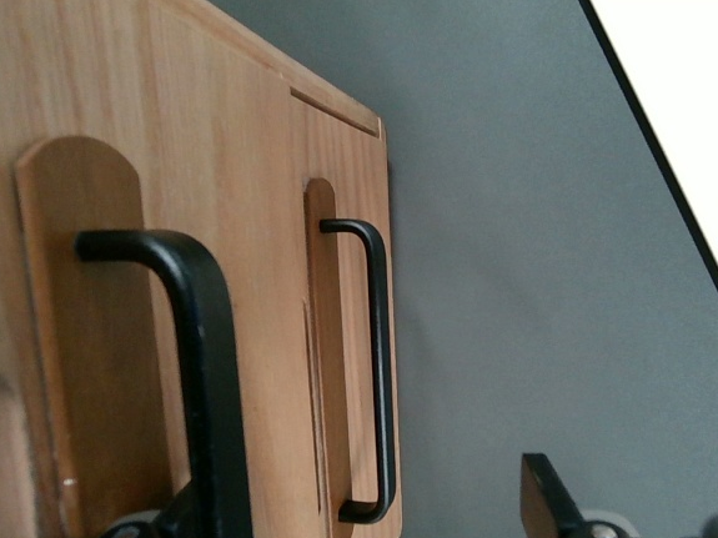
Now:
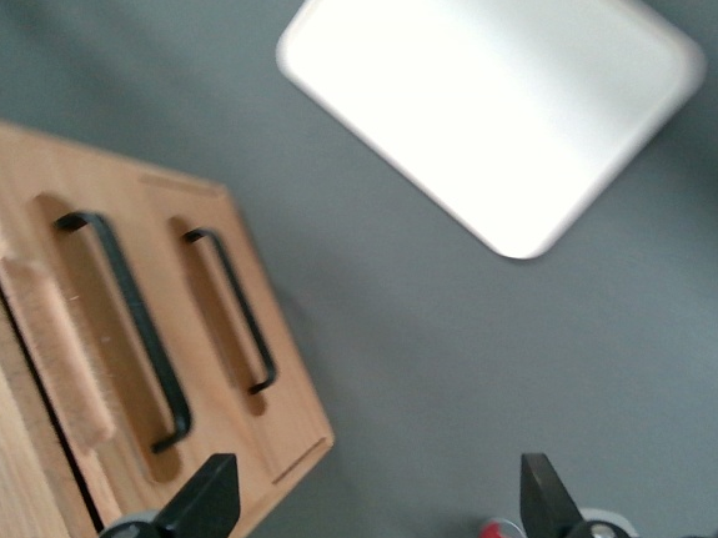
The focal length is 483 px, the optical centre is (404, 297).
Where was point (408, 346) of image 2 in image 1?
[578, 476]
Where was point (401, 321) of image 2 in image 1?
[584, 440]
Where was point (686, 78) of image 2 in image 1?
out of view
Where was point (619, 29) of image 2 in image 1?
out of view
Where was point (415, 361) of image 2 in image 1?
[577, 499]
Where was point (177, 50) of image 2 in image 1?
out of view
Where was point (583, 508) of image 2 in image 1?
on the gripper
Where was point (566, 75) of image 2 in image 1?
out of view
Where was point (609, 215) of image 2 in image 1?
out of view
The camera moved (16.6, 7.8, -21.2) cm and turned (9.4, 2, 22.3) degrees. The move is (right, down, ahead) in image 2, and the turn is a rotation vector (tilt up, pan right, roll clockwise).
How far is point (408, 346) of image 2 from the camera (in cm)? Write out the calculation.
Same point in image 1: (578, 476)
Lens distortion: small
With the camera's turn undone = (578, 476) rotated by (-9.4, -2, -22.3) degrees = (643, 484)
Shift in x = 643 - 408 = 235 px
Pixels from centre = 643 - 404 = 239 px
Depth = (focal length * move right - pixels from centre * move ahead) / shift = (483 * 16.6 - 239 * (-21.2)) / 235 = (8017.8 - (-5066.8)) / 235 = 13084.6 / 235 = 55.7 cm
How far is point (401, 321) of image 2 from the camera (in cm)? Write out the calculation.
Same point in image 1: (584, 440)
Lens distortion: small
With the camera's turn undone = (584, 440) rotated by (-9.4, -2, -22.3) degrees = (632, 445)
Shift in x = 632 - 401 = 231 px
Pixels from centre = 632 - 404 = 228 px
Depth = (focal length * move right - pixels from centre * move ahead) / shift = (483 * 16.6 - 228 * (-21.2)) / 231 = (8017.8 - (-4833.6)) / 231 = 12851.4 / 231 = 55.6 cm
